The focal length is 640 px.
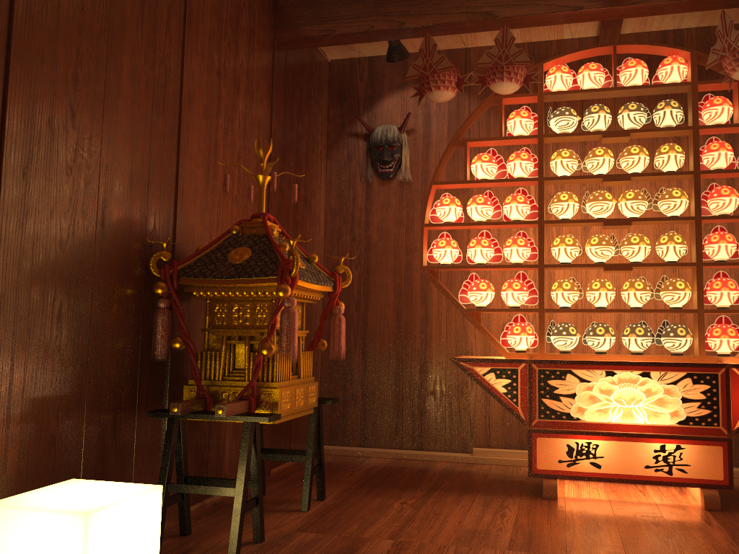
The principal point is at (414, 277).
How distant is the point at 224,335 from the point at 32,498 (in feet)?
2.98

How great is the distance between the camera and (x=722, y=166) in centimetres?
304

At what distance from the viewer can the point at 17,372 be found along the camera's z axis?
1774 mm

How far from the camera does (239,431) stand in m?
3.01

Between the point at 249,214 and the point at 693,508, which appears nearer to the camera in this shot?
the point at 693,508

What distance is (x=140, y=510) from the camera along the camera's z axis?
1609 mm

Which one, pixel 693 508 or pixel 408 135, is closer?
pixel 693 508

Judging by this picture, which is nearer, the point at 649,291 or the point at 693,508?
the point at 693,508

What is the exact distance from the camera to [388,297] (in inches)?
156

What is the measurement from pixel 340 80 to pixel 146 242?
2.23m

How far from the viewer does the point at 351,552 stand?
2.13 metres

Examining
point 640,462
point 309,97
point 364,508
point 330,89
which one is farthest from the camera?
point 330,89

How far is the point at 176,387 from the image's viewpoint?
8.22 ft

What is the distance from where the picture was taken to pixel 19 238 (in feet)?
5.86

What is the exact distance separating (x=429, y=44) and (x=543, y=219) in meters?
1.02

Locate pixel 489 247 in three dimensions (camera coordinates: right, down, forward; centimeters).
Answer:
(38, -15, 324)

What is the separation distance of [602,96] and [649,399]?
1522mm

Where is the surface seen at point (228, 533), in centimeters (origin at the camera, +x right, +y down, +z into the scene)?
(-67, 93, 231)

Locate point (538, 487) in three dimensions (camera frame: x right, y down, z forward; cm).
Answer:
(60, 102, 308)

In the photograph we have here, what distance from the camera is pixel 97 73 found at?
210 centimetres

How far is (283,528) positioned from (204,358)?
698mm

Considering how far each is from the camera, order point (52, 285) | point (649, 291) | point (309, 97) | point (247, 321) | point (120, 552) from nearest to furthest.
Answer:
point (120, 552) < point (52, 285) < point (247, 321) < point (649, 291) < point (309, 97)

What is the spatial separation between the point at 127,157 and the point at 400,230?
78.2 inches
